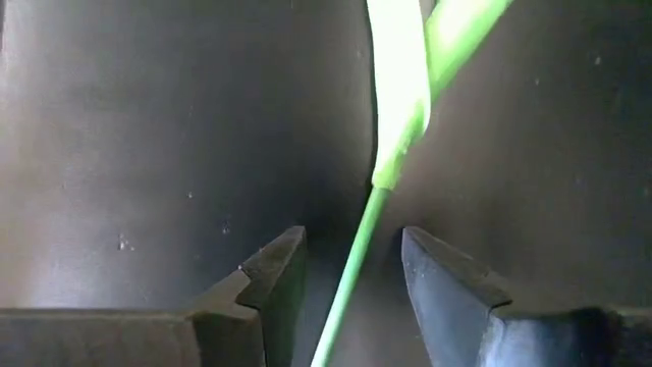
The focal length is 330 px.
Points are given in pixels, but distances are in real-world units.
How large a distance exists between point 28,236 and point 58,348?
111mm

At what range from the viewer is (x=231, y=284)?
2.58 inches

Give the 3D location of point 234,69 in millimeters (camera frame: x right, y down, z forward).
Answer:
(-30, -38, 107)

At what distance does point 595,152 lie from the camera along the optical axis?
105mm

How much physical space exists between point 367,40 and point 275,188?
0.184 feet

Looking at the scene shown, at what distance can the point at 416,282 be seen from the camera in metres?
0.09

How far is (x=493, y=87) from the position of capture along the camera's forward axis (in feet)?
0.34

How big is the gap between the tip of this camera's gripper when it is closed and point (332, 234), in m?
0.009

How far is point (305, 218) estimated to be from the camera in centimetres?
11.0

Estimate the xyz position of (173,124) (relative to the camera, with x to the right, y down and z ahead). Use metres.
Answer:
(-0.051, -0.020, 0.109)

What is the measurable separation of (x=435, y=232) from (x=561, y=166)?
0.149ft

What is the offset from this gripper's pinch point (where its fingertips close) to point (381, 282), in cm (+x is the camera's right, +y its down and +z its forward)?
(0.8, 1.3, 0.1)

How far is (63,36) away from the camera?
4.28 inches

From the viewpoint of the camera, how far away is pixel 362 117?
0.11 metres

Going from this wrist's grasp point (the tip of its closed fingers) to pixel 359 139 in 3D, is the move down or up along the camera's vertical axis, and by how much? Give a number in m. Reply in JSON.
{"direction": "up", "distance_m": 0.034}

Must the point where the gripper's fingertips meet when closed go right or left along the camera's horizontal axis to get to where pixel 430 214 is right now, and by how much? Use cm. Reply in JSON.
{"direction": "right", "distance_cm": 2.3}

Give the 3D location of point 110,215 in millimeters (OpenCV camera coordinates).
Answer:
(-75, 10, 113)

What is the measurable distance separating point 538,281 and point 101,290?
150 mm

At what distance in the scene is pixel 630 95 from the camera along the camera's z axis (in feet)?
0.34

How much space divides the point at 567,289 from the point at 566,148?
0.05m

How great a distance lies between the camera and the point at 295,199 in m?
0.11

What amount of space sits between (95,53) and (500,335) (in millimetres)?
138
